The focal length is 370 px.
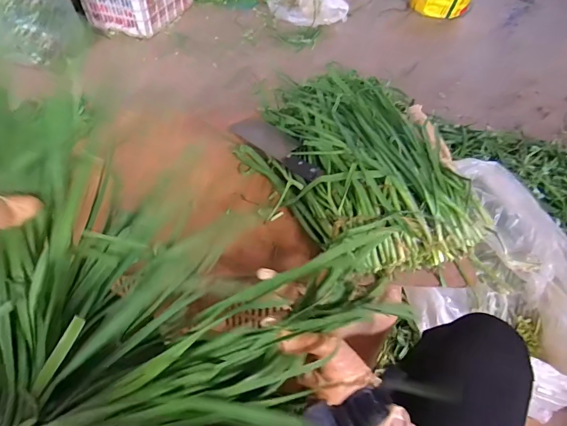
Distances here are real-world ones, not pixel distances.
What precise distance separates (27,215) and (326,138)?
46.4 cm

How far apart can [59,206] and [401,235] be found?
1.392 ft

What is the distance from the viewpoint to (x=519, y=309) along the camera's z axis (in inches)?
38.37

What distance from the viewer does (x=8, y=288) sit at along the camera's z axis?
0.304 m

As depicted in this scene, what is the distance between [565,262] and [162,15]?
1.944 m

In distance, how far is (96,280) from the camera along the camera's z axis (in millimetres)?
388

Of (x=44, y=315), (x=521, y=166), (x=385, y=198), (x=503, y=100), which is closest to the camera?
(x=44, y=315)

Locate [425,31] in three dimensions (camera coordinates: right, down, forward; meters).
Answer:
(0.781, -1.000, 2.064)

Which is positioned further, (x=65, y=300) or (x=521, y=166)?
(x=521, y=166)

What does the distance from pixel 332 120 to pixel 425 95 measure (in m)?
1.077

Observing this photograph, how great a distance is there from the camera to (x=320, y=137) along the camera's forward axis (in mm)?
659

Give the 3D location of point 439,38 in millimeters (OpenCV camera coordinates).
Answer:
(844, -942, 2022)

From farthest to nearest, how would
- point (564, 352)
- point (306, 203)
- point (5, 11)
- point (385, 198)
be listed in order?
point (5, 11), point (564, 352), point (306, 203), point (385, 198)

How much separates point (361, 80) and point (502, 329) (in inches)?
19.98

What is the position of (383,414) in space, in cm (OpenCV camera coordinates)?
(10.3, 20.9, 38.8)

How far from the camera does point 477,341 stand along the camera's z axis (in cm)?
52.9

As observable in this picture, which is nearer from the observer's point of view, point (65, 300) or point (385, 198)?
point (65, 300)

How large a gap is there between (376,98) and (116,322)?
21.96 inches

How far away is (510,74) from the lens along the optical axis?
1.820m

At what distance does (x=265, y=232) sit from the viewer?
0.613m

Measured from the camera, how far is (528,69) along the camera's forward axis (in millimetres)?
1926

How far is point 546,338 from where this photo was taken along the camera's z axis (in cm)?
92.5

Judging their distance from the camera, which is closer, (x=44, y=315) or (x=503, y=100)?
(x=44, y=315)
